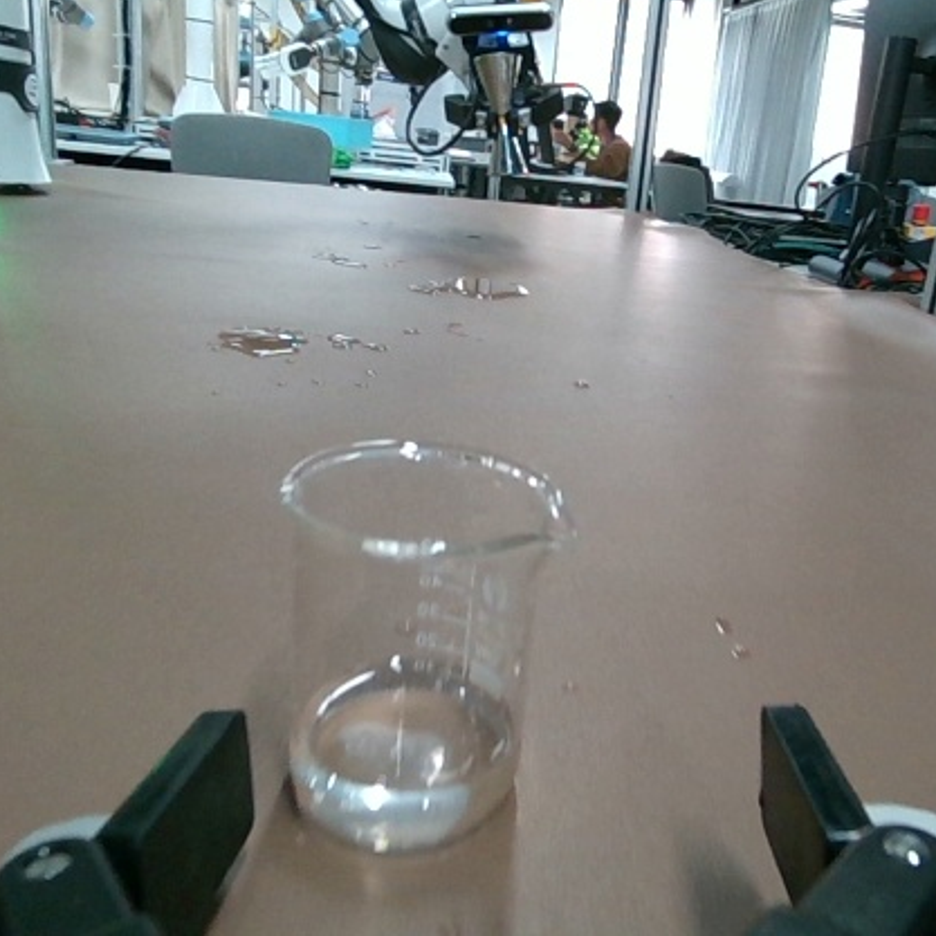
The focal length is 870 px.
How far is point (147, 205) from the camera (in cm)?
106.6
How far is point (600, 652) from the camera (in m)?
0.222
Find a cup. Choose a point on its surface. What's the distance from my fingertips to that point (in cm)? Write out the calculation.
Where the fingertips would meet: at (508, 717), depth: about 16.4 cm
Cup: at (373, 699), depth: about 17.7 cm
Ahead = object depth - fingertip depth = 17.7 - 16.4 = 1.3 cm
Right of the fingertips: about -2.9 cm
Down from the fingertips: about 0.1 cm
Straight-line distance = sqrt(ahead^2 + right^2 + down^2) = sqrt(1.3^2 + (-2.9)^2 + 0.1^2) = 3.2 cm
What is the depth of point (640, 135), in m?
1.783
